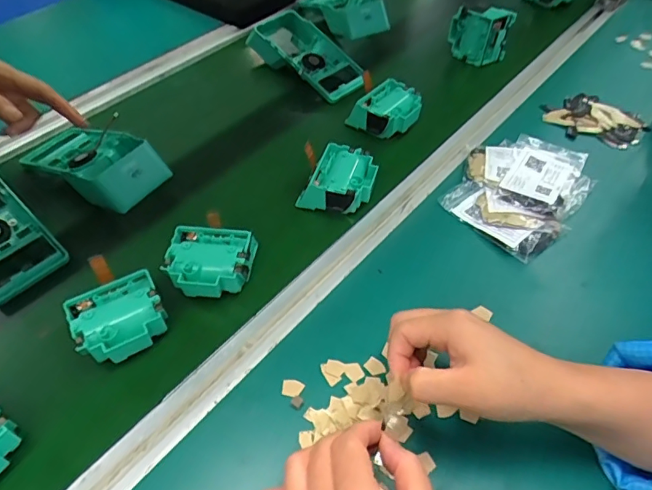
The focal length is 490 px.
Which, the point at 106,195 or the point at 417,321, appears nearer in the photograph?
the point at 417,321

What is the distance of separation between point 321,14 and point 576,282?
0.56 m

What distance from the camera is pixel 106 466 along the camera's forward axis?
368mm

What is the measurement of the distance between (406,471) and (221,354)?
19.9 centimetres

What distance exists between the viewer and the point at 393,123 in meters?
0.59

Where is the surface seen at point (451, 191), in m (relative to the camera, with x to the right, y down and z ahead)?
(0.142, -0.061, 0.553)

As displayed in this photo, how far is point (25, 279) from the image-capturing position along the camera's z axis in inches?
18.76

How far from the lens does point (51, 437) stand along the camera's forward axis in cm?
39.5

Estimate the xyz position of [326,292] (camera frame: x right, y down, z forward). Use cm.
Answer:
(0.0, 4.6, 47.2)

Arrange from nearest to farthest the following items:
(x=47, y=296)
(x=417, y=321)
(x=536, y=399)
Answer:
(x=536, y=399) → (x=417, y=321) → (x=47, y=296)

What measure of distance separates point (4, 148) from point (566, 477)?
2.023 ft

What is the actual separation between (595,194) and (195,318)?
1.528 feet

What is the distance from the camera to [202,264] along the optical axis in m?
0.45

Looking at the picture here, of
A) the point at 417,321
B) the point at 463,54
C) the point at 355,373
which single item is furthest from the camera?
the point at 463,54

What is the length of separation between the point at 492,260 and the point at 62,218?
1.569 ft

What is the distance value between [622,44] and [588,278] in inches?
22.50

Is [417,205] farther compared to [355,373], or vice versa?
[417,205]

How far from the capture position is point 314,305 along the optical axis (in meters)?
0.46

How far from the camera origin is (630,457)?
0.35m

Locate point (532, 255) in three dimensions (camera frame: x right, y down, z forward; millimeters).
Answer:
(213, 11, 503)

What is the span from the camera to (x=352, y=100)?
63.3cm

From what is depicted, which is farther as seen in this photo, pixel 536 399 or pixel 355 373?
pixel 355 373

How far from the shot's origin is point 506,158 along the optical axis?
582 millimetres
